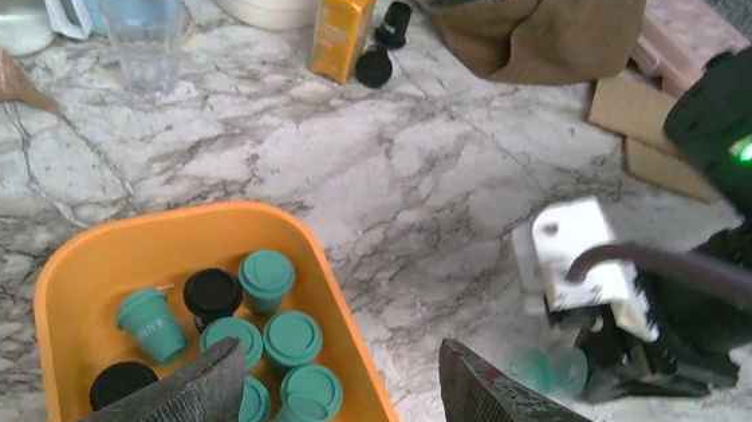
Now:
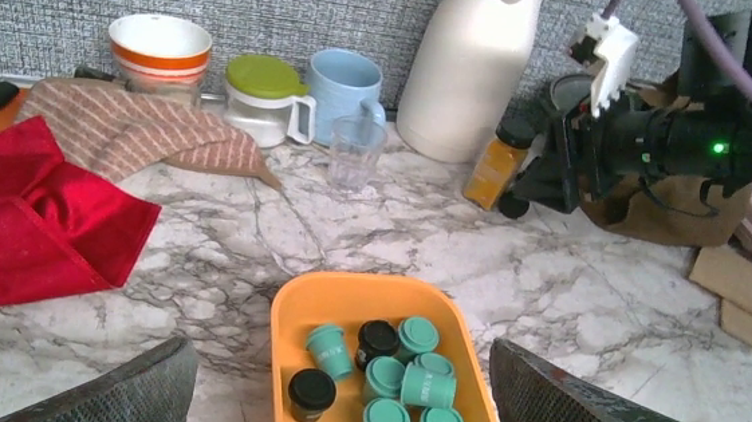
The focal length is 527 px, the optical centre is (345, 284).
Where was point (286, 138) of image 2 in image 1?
[54, 35]
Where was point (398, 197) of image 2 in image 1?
[225, 89]
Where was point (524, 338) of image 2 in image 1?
[408, 239]
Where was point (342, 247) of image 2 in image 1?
[155, 173]
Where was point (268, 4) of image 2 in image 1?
out of view
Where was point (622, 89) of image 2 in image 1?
out of view
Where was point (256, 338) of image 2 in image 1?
hidden
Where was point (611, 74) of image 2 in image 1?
out of view
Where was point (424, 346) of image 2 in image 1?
[275, 289]
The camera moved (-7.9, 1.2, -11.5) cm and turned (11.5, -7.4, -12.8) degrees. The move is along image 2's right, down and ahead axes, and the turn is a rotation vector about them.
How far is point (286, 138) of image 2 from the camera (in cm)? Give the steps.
Same point in image 1: (54, 35)
Lens distortion: small
Without the rotation = (54, 35) rotated by (-11.5, 7.4, 12.8) degrees = (197, 120)
Disparity in x = 197 - 286 = -89 px
Pixels from centre = 197 - 345 = -148 px
Depth = (focal length × move right - pixels from centre × move ahead) / disparity = (527 × (-7.9) - (-148) × (-11.5)) / (-89) = (-4163.3 - 1702) / (-89) = -5865.3 / (-89) = 65.9 cm
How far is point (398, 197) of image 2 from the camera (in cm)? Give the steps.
Same point in image 1: (225, 89)
Lens distortion: small
Without the rotation = (225, 89) rotated by (-11.5, 7.4, 12.8) degrees = (330, 191)
Disparity in x = 330 - 398 = -68 px
Pixels from centre = 330 - 345 = -15 px
Depth = (focal length × move right - pixels from centre × move ahead) / disparity = (527 × (-7.9) - (-15) × (-11.5)) / (-68) = (-4163.3 - 172.5) / (-68) = -4335.8 / (-68) = 63.8 cm
